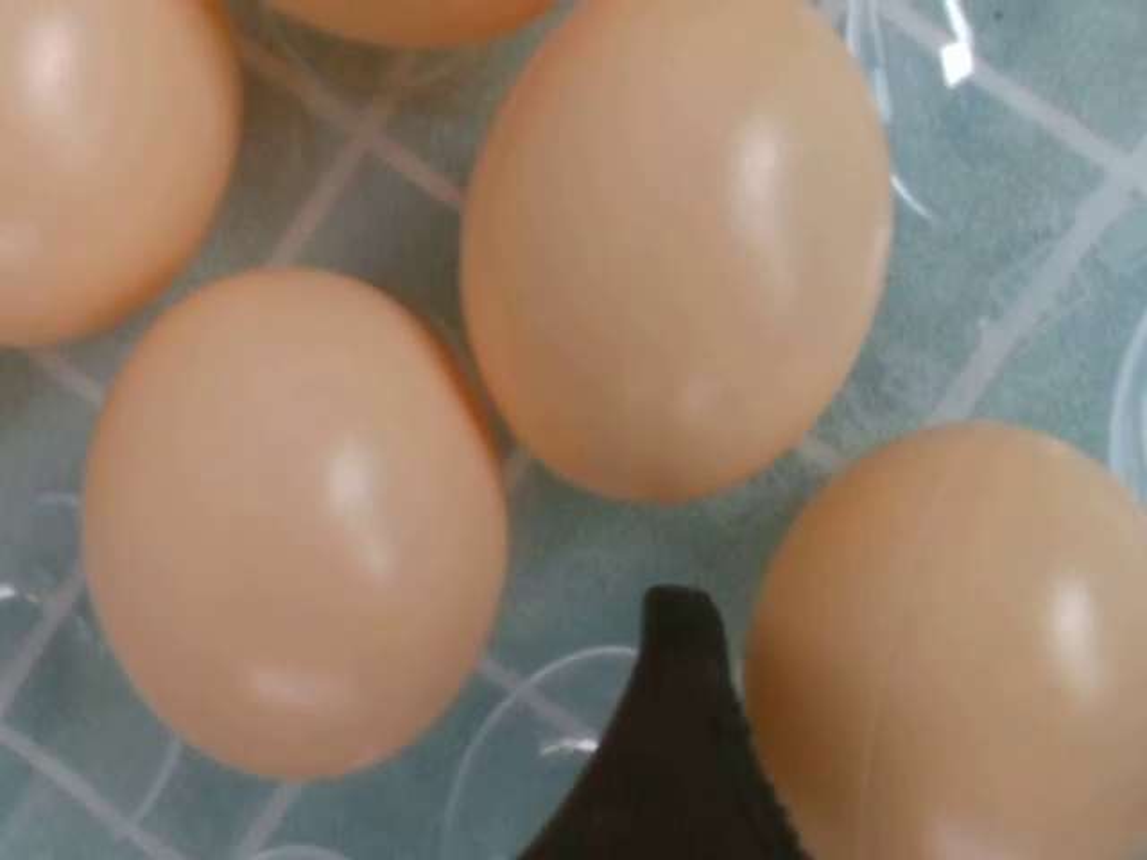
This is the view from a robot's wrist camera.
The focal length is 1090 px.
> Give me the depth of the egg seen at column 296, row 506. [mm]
112 mm
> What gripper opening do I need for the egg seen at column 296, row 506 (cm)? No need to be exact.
5 cm
